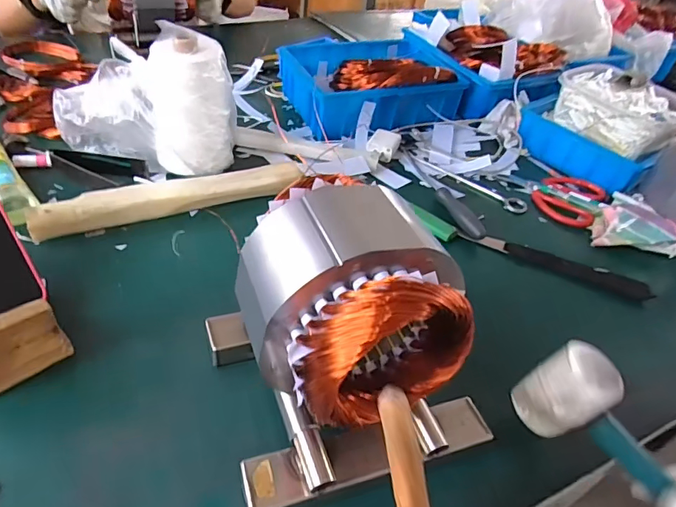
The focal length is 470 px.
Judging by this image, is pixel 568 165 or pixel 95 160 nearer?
pixel 95 160

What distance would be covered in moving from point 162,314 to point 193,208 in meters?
0.166

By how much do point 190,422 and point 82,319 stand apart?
15.5 centimetres

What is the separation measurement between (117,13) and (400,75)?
0.560 meters

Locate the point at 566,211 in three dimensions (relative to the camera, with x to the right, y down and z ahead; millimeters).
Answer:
(307, -58, 660)

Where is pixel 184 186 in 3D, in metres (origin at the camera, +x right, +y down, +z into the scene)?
(-0.188, -0.082, 0.559)

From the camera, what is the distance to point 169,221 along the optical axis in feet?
1.829

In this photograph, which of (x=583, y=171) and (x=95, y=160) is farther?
(x=583, y=171)

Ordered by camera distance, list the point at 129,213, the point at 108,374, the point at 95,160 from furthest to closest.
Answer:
the point at 95,160 > the point at 129,213 > the point at 108,374

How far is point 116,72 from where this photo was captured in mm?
534

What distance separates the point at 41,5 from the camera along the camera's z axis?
2.901 feet

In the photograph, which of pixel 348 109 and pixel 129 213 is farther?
pixel 348 109

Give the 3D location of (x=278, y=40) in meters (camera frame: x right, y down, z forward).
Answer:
(-0.148, -0.521, 1.135)

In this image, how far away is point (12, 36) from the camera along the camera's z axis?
3.220 feet

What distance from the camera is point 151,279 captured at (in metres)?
0.480

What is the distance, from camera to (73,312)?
433mm

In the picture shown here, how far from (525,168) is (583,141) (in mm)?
82

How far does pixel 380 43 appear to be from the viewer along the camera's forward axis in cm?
85.8

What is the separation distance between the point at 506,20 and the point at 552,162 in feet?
1.204

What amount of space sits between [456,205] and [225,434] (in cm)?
40.8

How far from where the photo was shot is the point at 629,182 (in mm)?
663

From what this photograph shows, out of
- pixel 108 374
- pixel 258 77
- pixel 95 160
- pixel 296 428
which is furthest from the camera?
pixel 258 77

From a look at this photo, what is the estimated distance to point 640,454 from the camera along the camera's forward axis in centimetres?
35.7
